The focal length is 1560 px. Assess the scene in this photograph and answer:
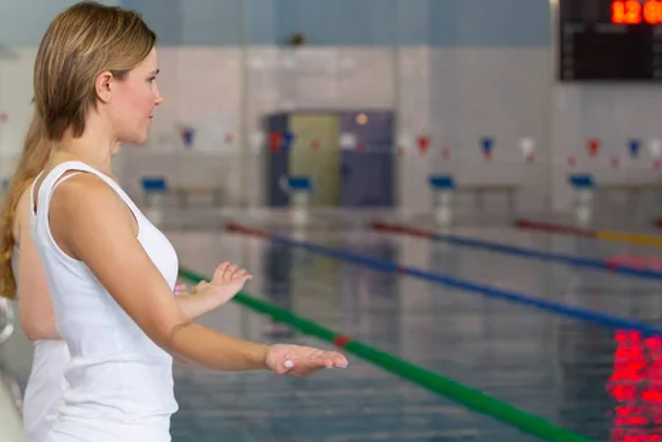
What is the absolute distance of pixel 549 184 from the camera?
22.9 m

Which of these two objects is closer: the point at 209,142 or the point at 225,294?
the point at 225,294

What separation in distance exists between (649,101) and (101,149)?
22.1 m

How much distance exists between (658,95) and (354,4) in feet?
16.1

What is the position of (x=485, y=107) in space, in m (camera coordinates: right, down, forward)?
(2.32, -1.71, 23.49)

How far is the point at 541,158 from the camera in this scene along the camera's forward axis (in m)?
23.1

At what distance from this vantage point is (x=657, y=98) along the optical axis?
23693 millimetres

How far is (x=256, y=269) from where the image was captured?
46.2 feet

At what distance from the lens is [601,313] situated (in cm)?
1009

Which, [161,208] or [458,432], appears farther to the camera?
[161,208]

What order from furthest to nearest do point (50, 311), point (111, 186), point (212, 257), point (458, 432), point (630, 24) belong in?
1. point (630, 24)
2. point (212, 257)
3. point (458, 432)
4. point (50, 311)
5. point (111, 186)

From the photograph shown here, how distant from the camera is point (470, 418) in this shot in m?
6.23

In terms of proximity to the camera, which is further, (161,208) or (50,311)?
(161,208)

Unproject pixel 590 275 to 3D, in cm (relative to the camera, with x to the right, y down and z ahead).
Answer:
(219, 46, 1325)

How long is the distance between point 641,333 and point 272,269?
5438 mm

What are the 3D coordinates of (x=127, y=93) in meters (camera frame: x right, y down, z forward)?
(-0.29, -0.18, 2.19)

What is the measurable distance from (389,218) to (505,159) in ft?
6.97

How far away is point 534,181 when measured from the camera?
2295cm

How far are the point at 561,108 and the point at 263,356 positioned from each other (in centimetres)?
2176

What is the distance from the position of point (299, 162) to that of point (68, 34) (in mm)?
20266

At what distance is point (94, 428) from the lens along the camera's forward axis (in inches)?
85.5

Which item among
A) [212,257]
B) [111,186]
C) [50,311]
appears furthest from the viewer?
[212,257]

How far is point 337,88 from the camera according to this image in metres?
23.3
